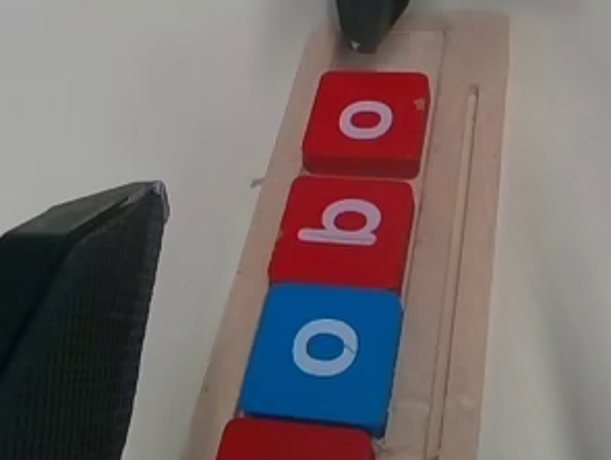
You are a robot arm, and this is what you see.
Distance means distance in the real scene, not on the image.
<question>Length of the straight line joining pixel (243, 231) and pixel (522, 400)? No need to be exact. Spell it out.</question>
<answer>Eight centimetres</answer>
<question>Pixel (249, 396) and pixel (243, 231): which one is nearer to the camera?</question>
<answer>Pixel (249, 396)</answer>
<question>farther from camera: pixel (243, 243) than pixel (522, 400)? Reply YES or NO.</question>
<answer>YES</answer>
